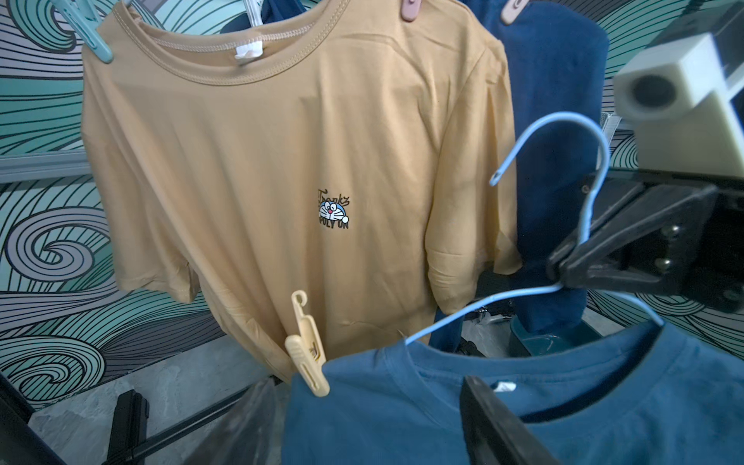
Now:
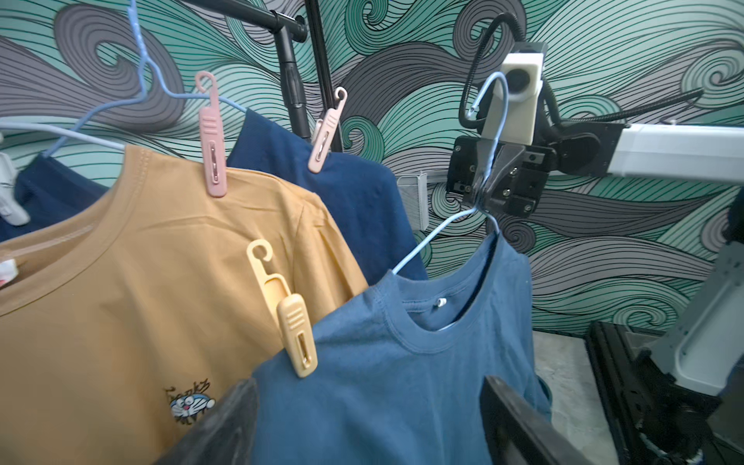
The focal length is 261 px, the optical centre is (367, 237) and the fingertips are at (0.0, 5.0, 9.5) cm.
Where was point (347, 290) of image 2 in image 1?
[493, 162]
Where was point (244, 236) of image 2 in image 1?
[416, 71]
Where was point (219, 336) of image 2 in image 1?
[368, 162]
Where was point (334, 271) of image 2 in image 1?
[487, 137]
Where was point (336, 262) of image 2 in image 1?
[493, 129]
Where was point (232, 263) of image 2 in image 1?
[399, 95]
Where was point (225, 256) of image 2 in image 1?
[395, 86]
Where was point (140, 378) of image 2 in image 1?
[308, 174]
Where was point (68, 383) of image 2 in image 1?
[268, 154]
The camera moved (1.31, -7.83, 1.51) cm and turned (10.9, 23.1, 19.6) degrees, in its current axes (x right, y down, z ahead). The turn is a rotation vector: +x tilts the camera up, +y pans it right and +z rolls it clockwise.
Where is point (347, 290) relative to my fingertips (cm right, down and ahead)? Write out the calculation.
Same point in image 1: (493, 162)
Lens distortion: small, but non-square pixels can throw off triangulation
Depth by eye ≈ 25.8 cm
Right of the camera ≈ -2.0 cm
Down from the camera ≈ 4.9 cm
From the fingertips = (right, down, depth) − fingertips = (-2.0, 4.9, 25.8) − (0.0, 5.0, 9.5) = (-2.0, -0.1, 16.3) cm
If I closed now, would that point be between the fingertips? no
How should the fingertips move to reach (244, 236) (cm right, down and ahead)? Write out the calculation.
Same point in image 1: (416, 71)
Lens distortion: small, but non-square pixels can throw off triangulation
Depth by eye ≈ 21.4 cm
Right of the camera = (x − centre x) × depth ÷ focal length = (244 − 367) × 21.4 ÷ 261 = -10.1 cm
Down from the camera = (y − centre y) × depth ÷ focal length = (236 − 237) × 21.4 ÷ 261 = -0.1 cm
From the fingertips = (right, down, depth) − fingertips = (-10.1, -0.1, 21.4) − (0.0, 5.0, 9.5) = (-10.1, -5.1, 11.9) cm
If I closed now, would that point be between the fingertips? no
